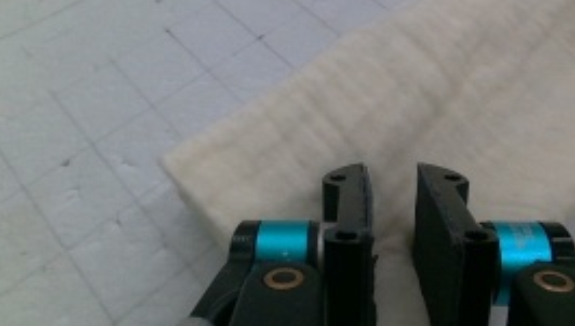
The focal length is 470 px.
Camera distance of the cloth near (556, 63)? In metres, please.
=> Somewhere near 0.125 metres.
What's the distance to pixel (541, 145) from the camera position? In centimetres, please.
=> I'd say 10.5 centimetres.
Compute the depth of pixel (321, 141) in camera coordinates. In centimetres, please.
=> About 11.0 centimetres from the camera.
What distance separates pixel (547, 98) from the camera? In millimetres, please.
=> I'd say 116 millimetres.
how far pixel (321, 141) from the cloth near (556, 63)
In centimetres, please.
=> They're about 7.4 centimetres apart.
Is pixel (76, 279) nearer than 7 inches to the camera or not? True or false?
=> True.
